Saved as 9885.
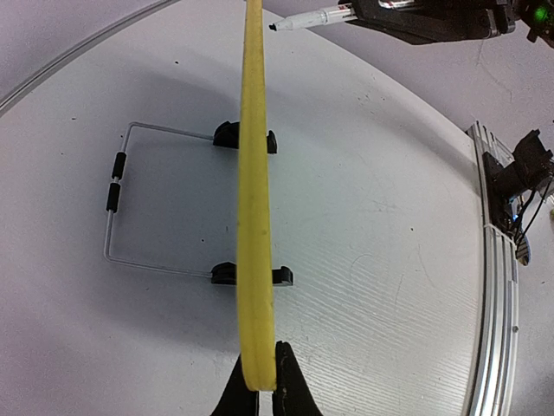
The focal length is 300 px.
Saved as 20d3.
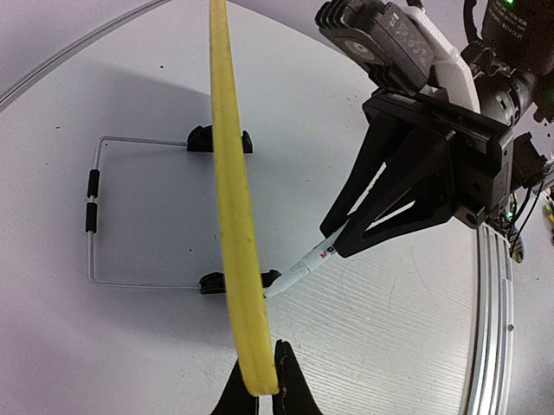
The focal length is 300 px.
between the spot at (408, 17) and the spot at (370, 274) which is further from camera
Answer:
the spot at (370, 274)
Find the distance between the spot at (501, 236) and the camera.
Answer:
16.7 inches
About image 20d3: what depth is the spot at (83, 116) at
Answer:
11.7 inches
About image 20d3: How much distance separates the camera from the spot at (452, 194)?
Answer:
6.0 inches
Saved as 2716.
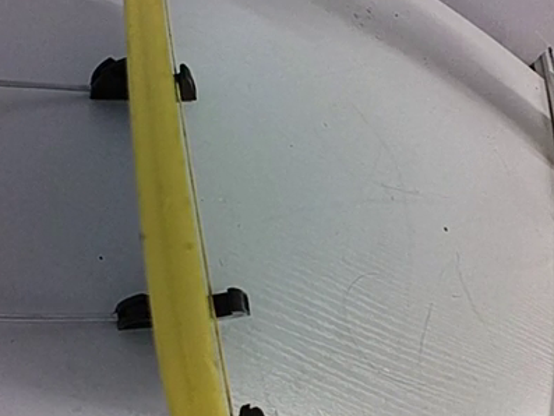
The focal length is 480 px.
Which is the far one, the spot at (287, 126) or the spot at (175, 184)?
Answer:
the spot at (287, 126)
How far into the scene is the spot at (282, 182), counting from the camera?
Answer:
13.1 inches
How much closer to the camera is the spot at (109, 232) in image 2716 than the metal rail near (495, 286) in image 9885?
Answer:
3.4 inches
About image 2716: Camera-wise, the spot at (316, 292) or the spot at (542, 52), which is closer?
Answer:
the spot at (316, 292)
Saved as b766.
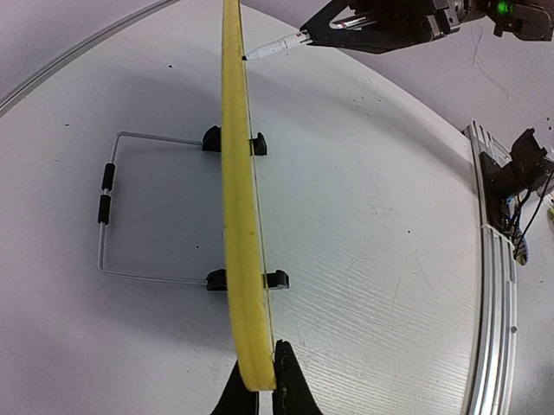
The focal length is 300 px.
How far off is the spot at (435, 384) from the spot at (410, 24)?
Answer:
14.5 inches
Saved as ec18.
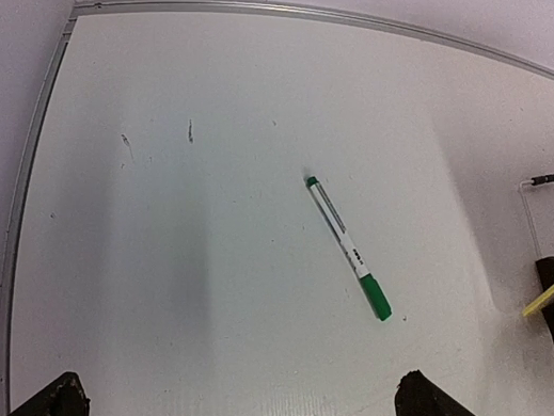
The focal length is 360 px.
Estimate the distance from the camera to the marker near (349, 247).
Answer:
12.5 inches
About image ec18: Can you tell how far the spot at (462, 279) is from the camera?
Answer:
13.0 inches
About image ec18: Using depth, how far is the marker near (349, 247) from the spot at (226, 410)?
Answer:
6.7 inches
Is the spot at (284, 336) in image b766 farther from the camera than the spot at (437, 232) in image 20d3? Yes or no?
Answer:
no
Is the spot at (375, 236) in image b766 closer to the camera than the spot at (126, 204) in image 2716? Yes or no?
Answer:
no
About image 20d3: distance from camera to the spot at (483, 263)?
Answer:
14.9 inches
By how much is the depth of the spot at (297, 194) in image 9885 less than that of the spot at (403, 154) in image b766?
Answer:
4.3 inches
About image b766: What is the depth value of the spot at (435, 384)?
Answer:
10.3 inches
